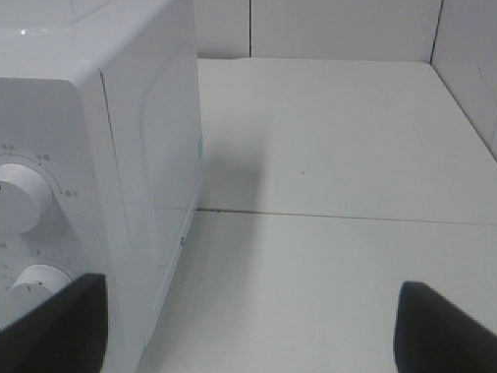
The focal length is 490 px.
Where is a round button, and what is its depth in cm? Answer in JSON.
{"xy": [39, 280], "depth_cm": 30.8}
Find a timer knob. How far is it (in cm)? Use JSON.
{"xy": [14, 197], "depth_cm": 27.3}
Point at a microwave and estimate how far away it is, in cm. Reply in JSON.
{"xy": [73, 140], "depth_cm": 27.0}
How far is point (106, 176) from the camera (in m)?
0.295
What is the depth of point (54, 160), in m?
0.278
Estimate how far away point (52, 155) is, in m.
0.276
